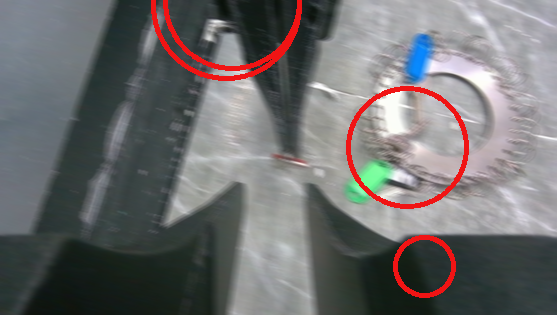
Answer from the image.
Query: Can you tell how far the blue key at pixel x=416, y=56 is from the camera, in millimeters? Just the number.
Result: 271
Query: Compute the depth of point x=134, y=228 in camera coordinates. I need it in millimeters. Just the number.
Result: 270
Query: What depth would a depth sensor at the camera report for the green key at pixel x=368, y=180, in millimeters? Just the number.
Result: 267
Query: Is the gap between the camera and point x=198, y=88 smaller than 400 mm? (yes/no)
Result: yes
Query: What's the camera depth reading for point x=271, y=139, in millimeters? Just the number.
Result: 282
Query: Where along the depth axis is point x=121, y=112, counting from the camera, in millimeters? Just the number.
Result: 285
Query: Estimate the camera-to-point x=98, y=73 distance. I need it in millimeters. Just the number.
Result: 293
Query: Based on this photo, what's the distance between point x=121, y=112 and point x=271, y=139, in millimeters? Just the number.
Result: 153
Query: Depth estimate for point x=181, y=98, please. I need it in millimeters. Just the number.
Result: 290
